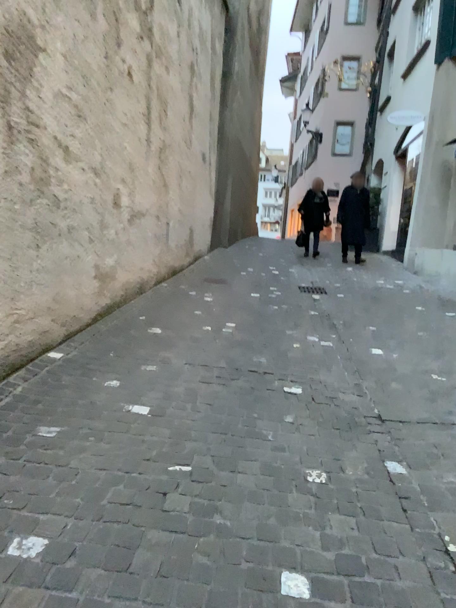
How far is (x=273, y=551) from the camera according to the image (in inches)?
69.6

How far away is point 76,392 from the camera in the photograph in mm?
2891

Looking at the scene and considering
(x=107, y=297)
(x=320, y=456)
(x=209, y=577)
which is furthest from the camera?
(x=107, y=297)

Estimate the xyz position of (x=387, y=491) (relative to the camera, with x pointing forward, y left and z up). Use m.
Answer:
(2.21, -0.70, -0.85)

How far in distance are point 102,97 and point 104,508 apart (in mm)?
3213

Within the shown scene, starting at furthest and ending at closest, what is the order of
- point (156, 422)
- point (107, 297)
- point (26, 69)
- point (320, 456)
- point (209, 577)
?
point (107, 297) > point (26, 69) > point (156, 422) > point (320, 456) > point (209, 577)

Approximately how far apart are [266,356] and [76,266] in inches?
61.4

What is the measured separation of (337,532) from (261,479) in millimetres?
408

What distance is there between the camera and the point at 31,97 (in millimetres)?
2918

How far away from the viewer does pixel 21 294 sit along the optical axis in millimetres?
2975

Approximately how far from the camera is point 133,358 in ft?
11.5

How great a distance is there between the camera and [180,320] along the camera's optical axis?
454cm

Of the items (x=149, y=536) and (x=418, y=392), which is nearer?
(x=149, y=536)

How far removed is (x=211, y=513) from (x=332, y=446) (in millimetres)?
862

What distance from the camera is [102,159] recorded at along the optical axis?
13.2 ft

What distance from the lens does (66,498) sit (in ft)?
6.32

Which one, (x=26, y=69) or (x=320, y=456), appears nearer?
(x=320, y=456)

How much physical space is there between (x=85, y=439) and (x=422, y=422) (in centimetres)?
188

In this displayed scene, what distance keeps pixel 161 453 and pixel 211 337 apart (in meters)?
1.87

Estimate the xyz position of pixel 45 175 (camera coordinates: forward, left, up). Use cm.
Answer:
(314, 113, 75)

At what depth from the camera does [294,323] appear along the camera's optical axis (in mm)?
4910

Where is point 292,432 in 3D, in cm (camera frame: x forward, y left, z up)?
(267, -34, -71)

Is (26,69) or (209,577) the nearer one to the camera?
(209,577)
